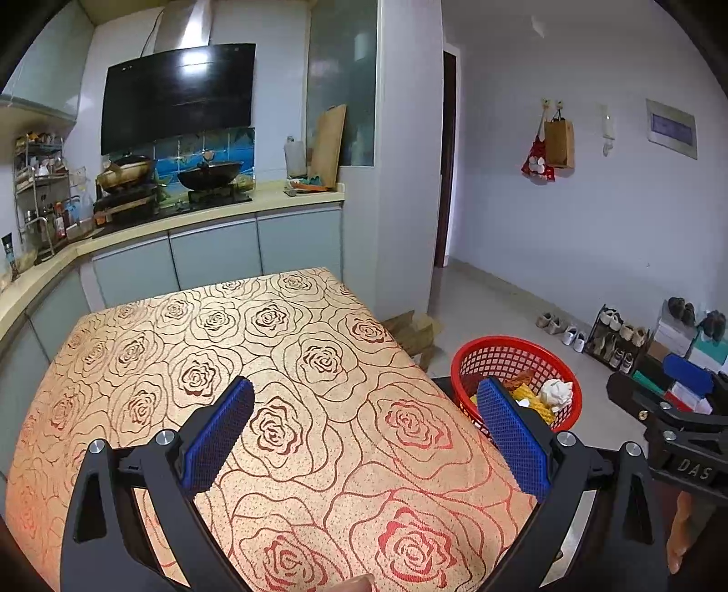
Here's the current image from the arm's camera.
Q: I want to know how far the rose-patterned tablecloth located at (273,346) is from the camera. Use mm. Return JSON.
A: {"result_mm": 387}
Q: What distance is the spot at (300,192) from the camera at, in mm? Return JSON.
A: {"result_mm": 1178}
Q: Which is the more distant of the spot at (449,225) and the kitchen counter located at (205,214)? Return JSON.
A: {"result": "spot at (449,225)"}
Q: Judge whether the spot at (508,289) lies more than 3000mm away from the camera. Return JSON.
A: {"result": false}
